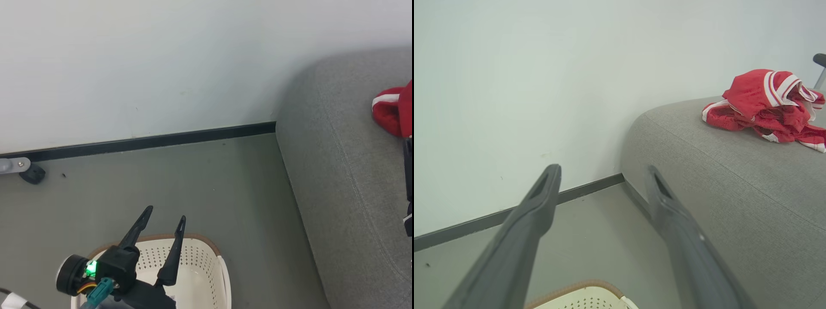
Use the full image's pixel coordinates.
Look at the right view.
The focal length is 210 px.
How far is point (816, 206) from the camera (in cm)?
32.7
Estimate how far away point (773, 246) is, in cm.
34.4
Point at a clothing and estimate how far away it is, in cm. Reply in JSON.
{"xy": [767, 105], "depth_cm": 39.8}
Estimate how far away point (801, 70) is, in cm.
108.9
